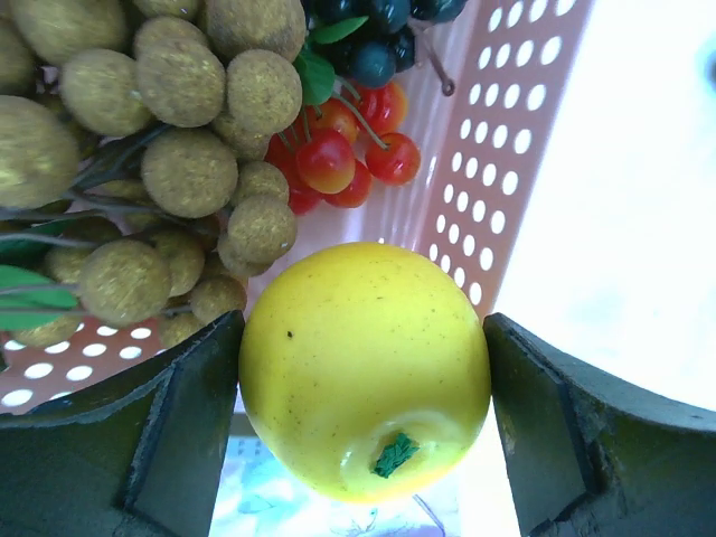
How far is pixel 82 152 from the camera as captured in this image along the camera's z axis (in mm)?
128

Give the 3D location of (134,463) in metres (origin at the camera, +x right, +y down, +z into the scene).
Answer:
(-0.041, 0.035, 0.077)

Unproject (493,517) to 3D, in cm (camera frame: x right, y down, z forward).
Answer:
(10.0, 19.1, 33.3)

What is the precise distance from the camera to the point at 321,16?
0.160 metres

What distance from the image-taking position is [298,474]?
4.48 inches

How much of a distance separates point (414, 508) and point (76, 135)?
0.991ft

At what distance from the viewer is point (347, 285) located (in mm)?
115

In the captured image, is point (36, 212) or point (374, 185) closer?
point (36, 212)

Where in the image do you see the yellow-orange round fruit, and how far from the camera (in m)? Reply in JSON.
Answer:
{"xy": [364, 375], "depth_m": 0.104}

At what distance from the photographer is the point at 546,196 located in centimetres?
23.8

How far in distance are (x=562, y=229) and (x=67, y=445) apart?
0.247m

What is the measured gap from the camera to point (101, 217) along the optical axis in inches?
6.01

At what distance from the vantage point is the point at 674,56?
0.220 m

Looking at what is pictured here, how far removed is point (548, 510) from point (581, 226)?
19.1 cm

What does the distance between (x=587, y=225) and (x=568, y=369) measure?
0.596 ft

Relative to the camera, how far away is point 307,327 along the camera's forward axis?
0.111m

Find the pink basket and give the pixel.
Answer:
(517, 168)

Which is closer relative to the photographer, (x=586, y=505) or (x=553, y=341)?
(x=586, y=505)

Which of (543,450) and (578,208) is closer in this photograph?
(543,450)
